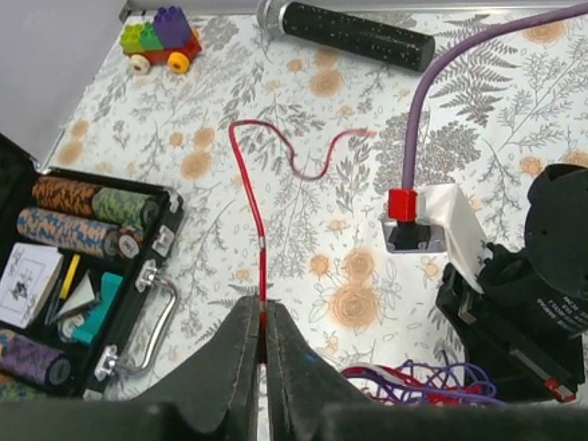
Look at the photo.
Q1. distance camera the surface at <125, 287>
Tell me briefly.
A1. Close to 52.4 cm.

Q2. How far does the camera sit from the surface at <97, 158>? Tell me briefly.
A2. Around 68.2 cm.

Q3. Find the depth of the surface at <527, 89>. Tell me briefly.
A3. It's roughly 55.3 cm from the lens.

Q4. Find the depth of the surface at <36, 138>. Tell me briefly.
A4. About 71.4 cm.

Q5. So is the surface at <79, 157> further from the camera than 30 cm, would you say?
A5. yes

